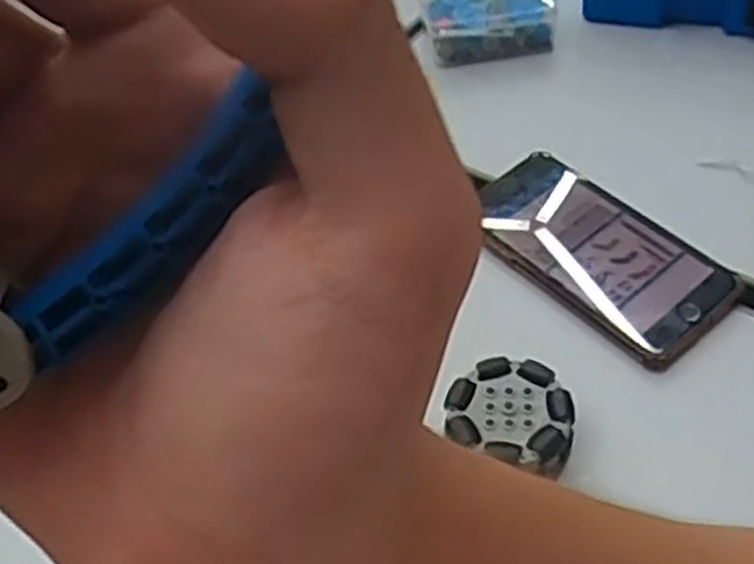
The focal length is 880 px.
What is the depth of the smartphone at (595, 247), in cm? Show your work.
Opposite edges: (496, 177), (707, 332)
Real size across the line of sight ~ 15.1 cm
Apparent size = sqrt((707 - 496)**2 + (332 - 177)**2) = 262 px
Distance from the camera = focal length * real size / apparent size = 880 * 15.1 / 262 = 50.7 cm
